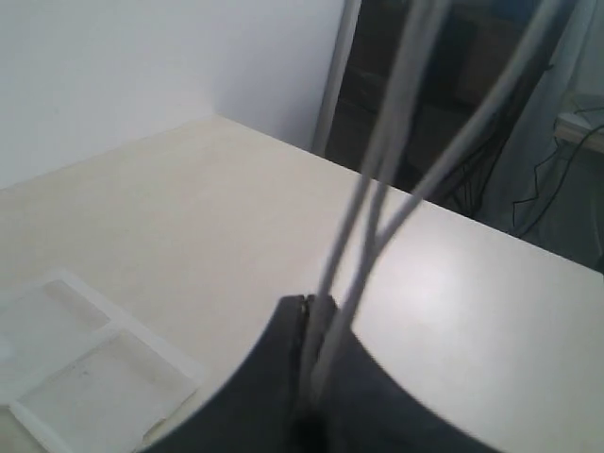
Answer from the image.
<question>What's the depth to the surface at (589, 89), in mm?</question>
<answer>approx. 1334 millimetres</answer>
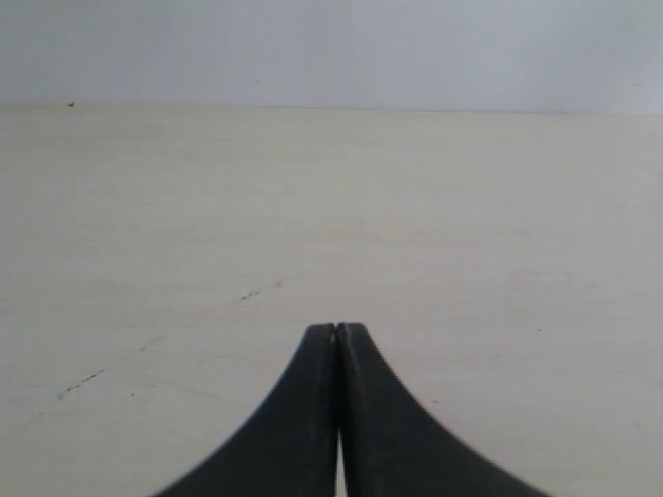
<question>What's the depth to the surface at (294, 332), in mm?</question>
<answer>approx. 347 millimetres</answer>
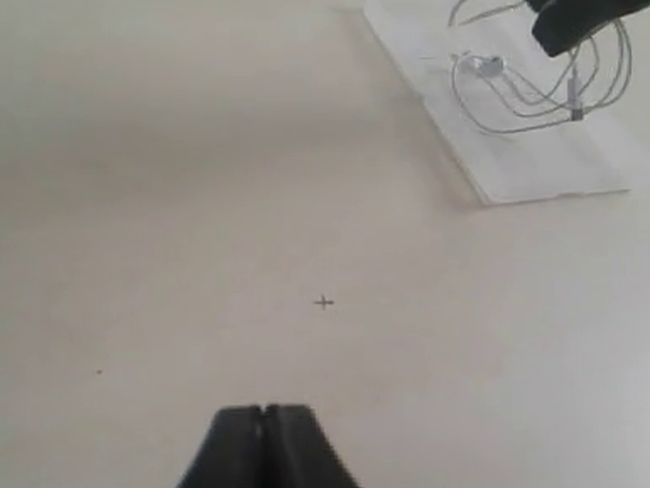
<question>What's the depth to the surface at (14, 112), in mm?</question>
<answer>approx. 408 millimetres</answer>
